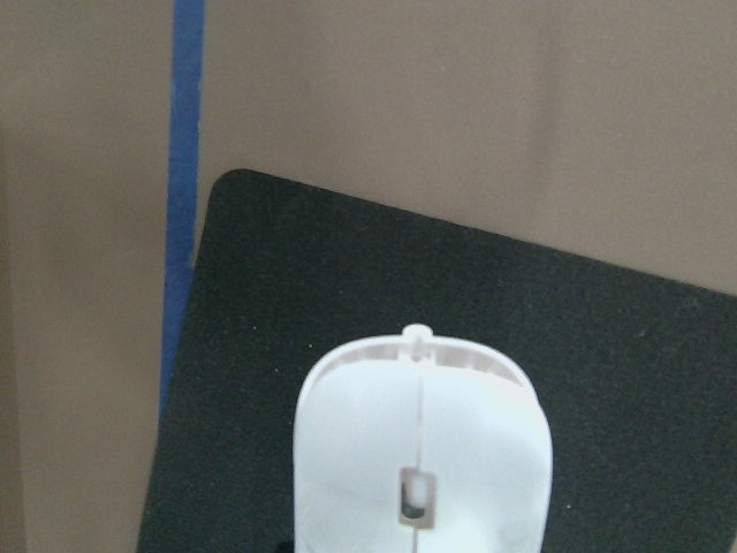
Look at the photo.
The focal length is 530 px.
Estimate depth: the point at (x=191, y=243). Measure in metres. Answer in a sentence. Along the camera's viewing axis, the point at (x=191, y=243) is 0.182m out.
So how far away from us is the point at (x=428, y=78) in this picture? Measure in metres. Answer in a sentence. The camera's distance to the point at (x=428, y=78) comes out to 0.171m.
Estimate, in the real 3D scene, the distance from the point at (x=191, y=243) to the point at (x=532, y=384). Measure in metres. Answer in a sentence. The straight-line distance between the point at (x=191, y=243) and the point at (x=532, y=384) is 0.126m.
depth of the point at (x=547, y=394)
Measure in metres. Answer in a sentence. In camera coordinates, the point at (x=547, y=394) has a depth of 0.185m.
Estimate depth: the point at (x=673, y=515). Measure in metres. Answer in a sentence. From where the picture was taken, the point at (x=673, y=515) is about 0.191m away.
